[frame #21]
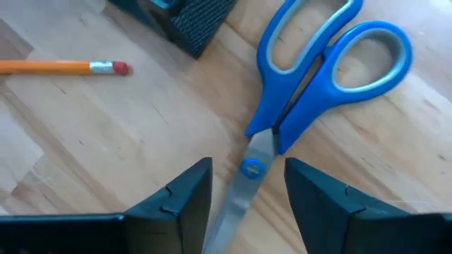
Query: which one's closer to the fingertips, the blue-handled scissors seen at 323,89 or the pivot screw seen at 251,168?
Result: pivot screw
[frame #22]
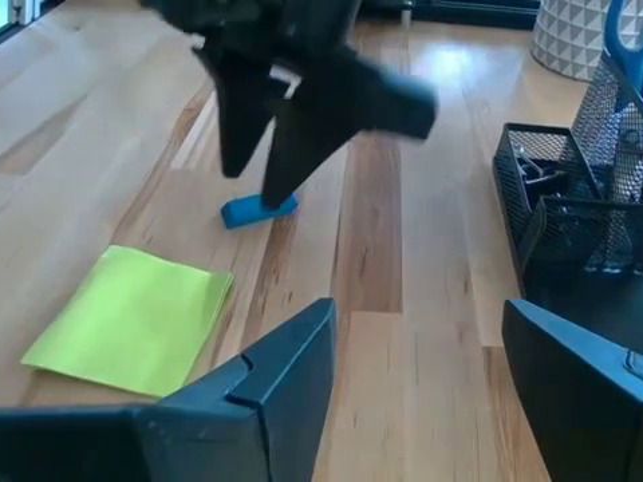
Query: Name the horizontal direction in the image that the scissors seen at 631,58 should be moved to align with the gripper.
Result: left
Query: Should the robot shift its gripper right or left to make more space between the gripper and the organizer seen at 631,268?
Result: left
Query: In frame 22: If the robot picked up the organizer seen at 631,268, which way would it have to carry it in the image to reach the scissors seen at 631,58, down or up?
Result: up
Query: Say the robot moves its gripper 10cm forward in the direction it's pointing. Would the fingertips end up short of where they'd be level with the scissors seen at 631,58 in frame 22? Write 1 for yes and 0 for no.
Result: 1
